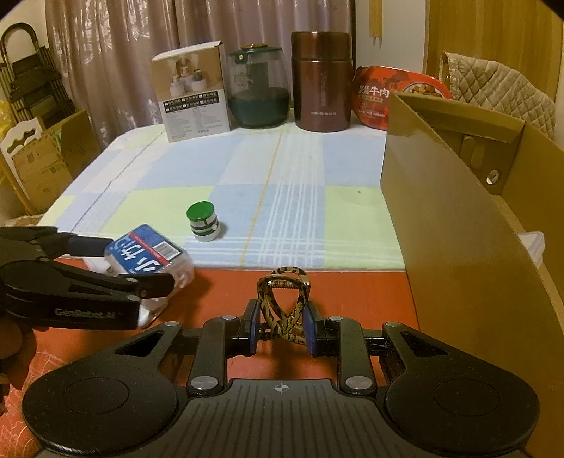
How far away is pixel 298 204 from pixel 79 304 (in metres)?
0.252

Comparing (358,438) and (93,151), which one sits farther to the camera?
(93,151)

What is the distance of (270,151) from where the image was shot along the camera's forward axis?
0.407 metres

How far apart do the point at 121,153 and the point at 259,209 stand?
15.81 inches

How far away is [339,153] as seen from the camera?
38.9cm

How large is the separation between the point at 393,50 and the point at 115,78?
4.870 ft

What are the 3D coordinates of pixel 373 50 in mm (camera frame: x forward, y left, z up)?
(759, -352, 734)

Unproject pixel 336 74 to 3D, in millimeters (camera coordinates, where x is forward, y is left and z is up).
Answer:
(381, -96, 293)

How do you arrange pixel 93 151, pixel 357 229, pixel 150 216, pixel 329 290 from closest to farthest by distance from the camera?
pixel 329 290 → pixel 357 229 → pixel 150 216 → pixel 93 151

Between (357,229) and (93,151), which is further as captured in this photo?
(93,151)

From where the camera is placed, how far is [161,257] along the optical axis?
0.200 m

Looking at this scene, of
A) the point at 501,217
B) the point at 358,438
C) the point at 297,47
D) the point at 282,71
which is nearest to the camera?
the point at 358,438

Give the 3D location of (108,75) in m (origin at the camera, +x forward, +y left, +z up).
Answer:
(1.087, 1.031, 1.006)

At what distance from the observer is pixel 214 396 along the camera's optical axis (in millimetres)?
53

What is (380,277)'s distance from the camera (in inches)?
8.96

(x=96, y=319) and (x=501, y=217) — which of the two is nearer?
(x=501, y=217)

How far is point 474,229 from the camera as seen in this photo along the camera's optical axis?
0.107 metres

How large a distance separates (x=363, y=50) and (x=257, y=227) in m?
1.094

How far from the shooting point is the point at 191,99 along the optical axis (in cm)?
42.5

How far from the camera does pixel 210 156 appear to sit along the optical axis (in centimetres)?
41.4

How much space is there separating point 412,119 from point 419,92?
0.302m

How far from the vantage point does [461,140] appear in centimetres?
24.8

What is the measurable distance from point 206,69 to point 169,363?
48.4cm
